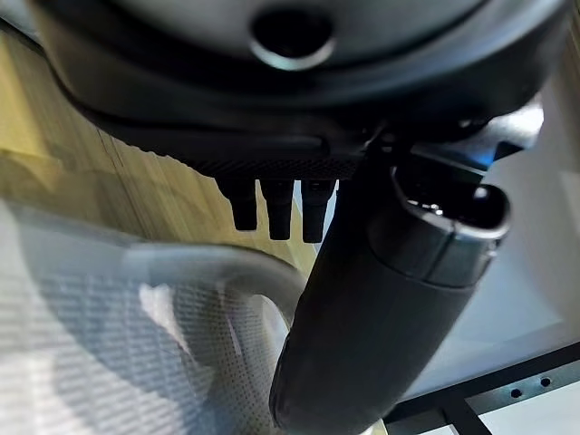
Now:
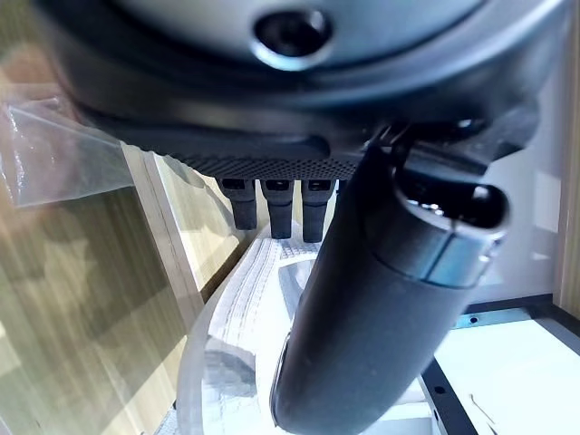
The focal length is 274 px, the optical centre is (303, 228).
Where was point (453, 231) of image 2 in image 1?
on the gripper
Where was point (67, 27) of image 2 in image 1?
on the gripper
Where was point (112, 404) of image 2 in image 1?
out of view
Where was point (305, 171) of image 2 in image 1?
on the gripper
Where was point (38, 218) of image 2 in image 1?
out of view
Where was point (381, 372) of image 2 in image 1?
on the gripper
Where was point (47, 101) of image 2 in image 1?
out of view
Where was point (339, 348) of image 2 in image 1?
on the gripper
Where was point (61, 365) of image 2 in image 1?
out of view
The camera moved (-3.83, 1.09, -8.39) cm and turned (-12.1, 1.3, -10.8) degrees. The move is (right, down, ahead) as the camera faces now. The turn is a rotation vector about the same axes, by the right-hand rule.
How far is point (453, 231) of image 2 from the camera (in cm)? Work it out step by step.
In image 1: it moves with the camera, so can't triangulate
Depth by eye ~ 5.1 cm
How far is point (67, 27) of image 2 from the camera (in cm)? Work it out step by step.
In image 1: it moves with the camera, so can't triangulate
Depth by eye ~ 4.1 cm
